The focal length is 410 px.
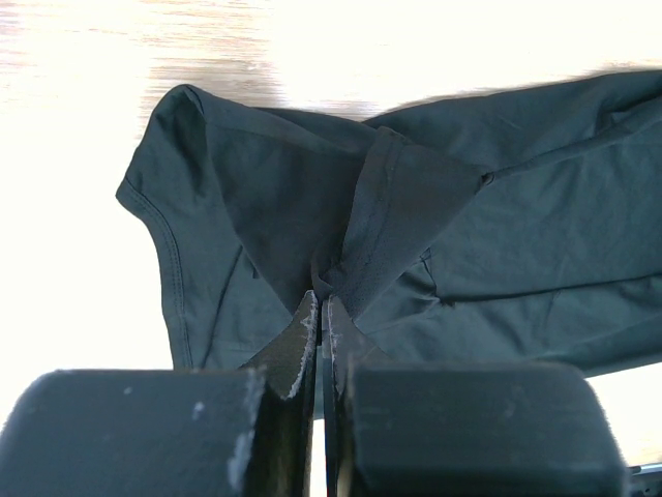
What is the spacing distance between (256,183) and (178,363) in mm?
158

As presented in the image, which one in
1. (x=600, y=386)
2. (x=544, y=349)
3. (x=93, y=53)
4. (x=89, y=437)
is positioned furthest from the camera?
(x=600, y=386)

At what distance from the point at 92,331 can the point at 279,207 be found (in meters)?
0.169

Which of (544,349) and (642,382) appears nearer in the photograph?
(544,349)

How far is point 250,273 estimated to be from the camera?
293 mm

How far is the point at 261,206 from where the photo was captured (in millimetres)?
266

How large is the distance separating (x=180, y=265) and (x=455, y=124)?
0.216 metres

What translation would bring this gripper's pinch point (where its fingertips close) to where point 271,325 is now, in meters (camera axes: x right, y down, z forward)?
(-0.043, 0.039, 0.163)

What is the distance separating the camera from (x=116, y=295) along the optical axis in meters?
0.289

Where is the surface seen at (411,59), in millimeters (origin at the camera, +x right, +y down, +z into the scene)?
(52, -125, 263)

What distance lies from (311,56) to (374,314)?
0.189 meters

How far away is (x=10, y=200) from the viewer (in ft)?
0.833

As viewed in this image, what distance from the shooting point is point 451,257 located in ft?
1.047

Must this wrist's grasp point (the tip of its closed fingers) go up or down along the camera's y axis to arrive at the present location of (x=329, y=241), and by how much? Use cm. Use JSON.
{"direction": "up", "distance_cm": 2.4}

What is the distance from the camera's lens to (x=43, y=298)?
281 mm

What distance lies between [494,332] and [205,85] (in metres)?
0.294

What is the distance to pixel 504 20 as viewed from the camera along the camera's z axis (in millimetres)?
264

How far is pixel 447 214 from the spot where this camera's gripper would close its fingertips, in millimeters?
133

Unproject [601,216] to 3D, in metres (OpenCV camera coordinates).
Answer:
(0.222, -0.028, 0.331)

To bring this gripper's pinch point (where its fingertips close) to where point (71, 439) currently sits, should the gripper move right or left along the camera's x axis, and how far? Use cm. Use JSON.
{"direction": "left", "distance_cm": 1.6}

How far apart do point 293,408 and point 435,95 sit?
27.2 centimetres

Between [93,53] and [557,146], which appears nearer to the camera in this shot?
[93,53]

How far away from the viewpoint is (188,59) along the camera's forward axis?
242 mm

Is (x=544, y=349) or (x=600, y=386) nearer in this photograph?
(x=544, y=349)

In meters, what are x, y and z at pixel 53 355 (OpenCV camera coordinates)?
(-0.207, 0.078, 0.298)

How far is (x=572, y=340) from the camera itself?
36.1 centimetres

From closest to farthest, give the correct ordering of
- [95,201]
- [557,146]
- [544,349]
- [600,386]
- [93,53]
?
[93,53], [95,201], [557,146], [544,349], [600,386]
